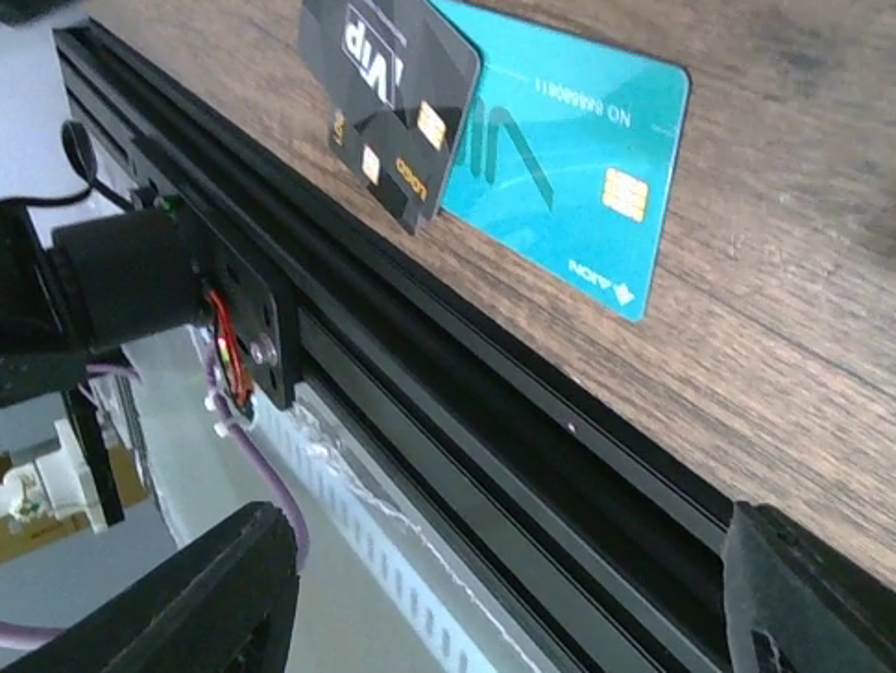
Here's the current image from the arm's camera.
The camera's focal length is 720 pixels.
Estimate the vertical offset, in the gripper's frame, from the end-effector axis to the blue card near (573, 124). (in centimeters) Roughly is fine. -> 4 cm up
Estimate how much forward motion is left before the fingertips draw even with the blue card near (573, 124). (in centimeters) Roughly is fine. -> 8 cm
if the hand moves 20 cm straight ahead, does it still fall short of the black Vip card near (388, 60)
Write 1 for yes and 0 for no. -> 0
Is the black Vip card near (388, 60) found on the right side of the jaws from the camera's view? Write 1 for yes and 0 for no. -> 0
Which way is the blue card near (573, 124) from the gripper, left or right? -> right
